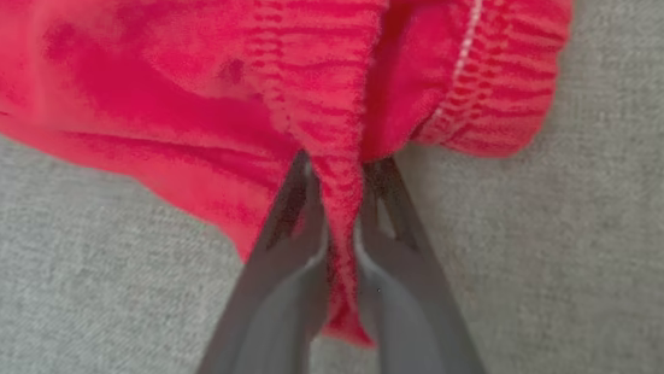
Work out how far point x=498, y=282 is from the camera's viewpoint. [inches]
4.0 inches
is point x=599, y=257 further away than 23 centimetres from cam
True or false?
false
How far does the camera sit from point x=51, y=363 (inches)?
5.0 inches
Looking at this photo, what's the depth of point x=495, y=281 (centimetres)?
10.1 centimetres
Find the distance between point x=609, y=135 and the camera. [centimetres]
9.8 centimetres
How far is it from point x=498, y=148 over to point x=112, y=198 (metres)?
0.080 metres
